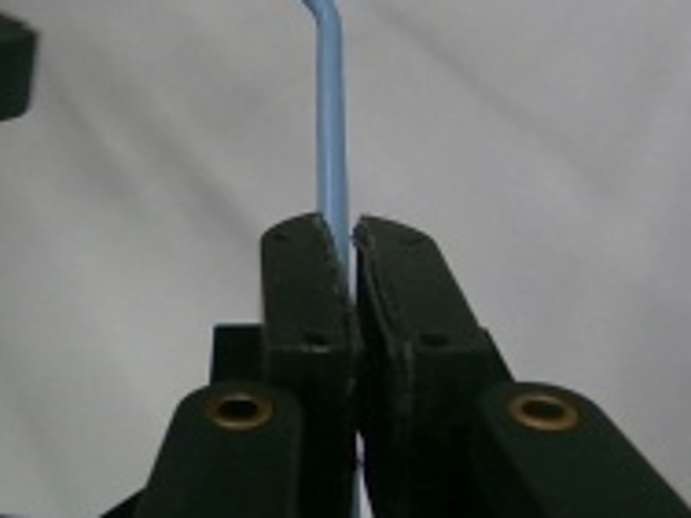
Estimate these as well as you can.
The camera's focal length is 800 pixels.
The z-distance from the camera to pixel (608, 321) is 7.5 inches.
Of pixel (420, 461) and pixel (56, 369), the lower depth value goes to pixel (420, 461).
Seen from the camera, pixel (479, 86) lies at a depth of 9.1 inches.
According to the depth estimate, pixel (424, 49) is 9.5 inches from the camera.
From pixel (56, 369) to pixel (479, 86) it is 5.5 inches.
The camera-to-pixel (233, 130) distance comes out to 9.3 inches.
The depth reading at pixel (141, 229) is 8.7 inches.
